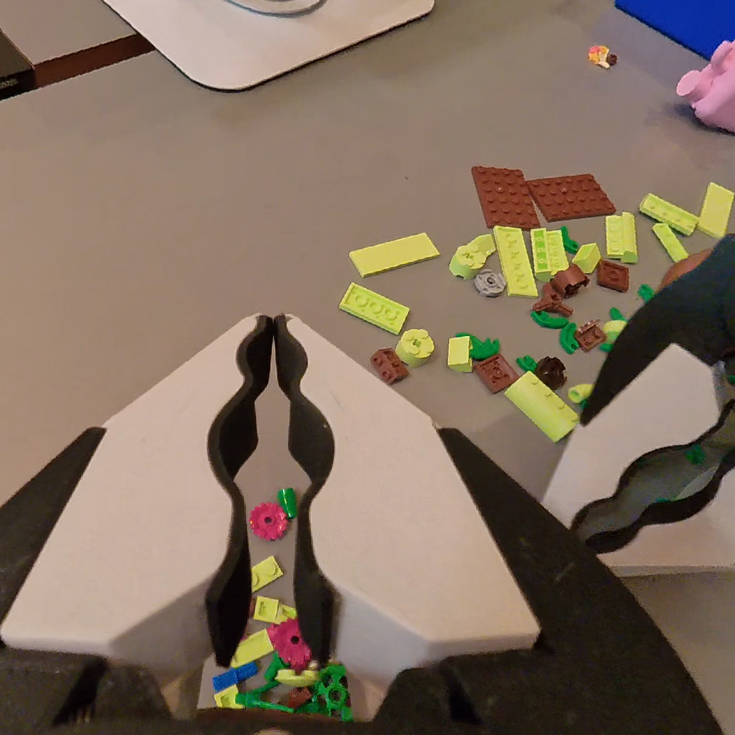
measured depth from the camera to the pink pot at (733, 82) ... 41.9 cm.
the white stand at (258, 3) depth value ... 38.7 cm.
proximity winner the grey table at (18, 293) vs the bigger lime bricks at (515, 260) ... The grey table.
